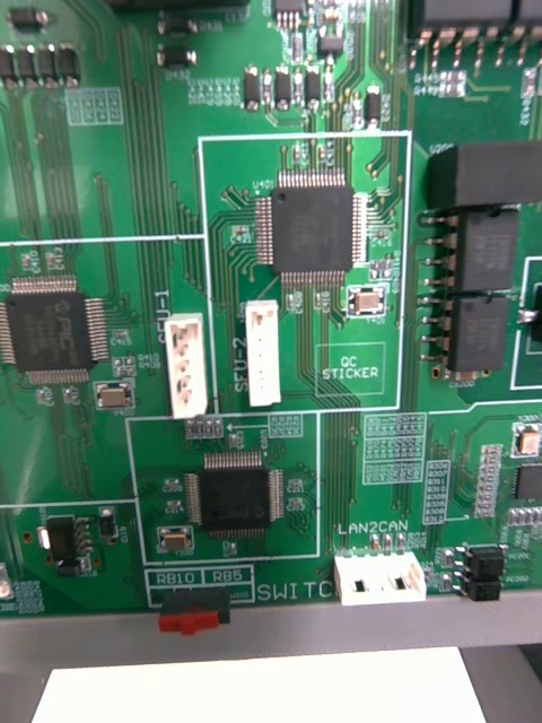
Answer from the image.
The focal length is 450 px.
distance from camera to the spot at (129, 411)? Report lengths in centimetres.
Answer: 6.0
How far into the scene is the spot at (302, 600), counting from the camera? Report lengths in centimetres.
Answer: 7.0
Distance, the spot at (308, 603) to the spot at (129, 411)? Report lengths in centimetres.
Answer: 4.2
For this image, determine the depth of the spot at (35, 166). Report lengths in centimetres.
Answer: 5.2
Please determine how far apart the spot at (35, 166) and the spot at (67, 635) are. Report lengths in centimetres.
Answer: 6.9
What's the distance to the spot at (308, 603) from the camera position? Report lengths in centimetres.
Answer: 7.0
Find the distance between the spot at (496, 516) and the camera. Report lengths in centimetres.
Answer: 6.7
